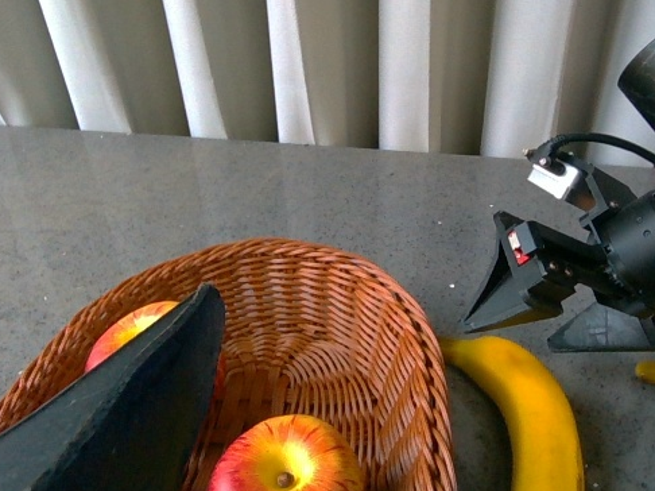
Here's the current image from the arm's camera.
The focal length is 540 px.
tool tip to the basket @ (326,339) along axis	20.9 cm
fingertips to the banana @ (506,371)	right 6.8 cm, down 20.6 cm, forward 16.6 cm
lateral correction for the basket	left
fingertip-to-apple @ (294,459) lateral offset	left 5.2 cm
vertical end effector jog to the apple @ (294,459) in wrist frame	down 16.1 cm
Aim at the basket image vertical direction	down
